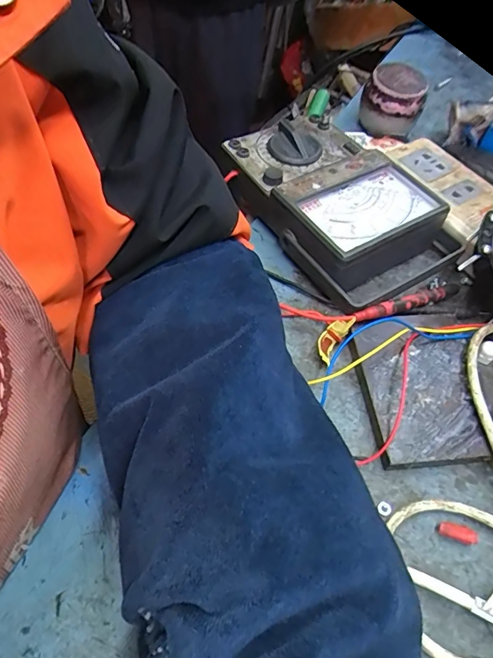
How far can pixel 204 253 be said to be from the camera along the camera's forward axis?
24.5 centimetres

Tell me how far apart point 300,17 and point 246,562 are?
1635mm

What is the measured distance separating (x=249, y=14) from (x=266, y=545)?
800 mm

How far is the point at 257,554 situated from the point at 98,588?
12.5cm

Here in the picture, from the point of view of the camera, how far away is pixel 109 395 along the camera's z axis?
0.705ft

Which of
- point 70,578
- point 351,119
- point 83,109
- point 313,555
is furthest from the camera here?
point 351,119

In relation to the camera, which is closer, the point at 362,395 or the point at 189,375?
the point at 189,375

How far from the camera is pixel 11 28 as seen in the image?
128 mm

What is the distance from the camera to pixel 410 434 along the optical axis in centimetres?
27.9

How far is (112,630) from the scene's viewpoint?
22.1 centimetres

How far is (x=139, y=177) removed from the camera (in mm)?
209

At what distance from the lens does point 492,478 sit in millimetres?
278

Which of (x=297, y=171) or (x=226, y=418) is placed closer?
(x=226, y=418)

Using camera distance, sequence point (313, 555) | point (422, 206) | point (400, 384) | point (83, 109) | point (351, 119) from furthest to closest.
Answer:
1. point (351, 119)
2. point (422, 206)
3. point (400, 384)
4. point (83, 109)
5. point (313, 555)

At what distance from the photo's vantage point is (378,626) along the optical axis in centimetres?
15.6

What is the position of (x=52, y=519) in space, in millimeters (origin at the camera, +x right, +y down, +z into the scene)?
(-105, 103, 248)

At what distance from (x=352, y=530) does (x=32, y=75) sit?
0.668 feet

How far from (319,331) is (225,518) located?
0.197 m

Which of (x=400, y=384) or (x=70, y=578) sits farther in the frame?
(x=400, y=384)

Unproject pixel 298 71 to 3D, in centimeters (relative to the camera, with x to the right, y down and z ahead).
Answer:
(17.7, -88.1, 156.5)

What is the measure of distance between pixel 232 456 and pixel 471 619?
0.551ft

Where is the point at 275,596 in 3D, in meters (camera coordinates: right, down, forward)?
(0.009, 0.085, 0.146)

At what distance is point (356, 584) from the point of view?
0.159 meters
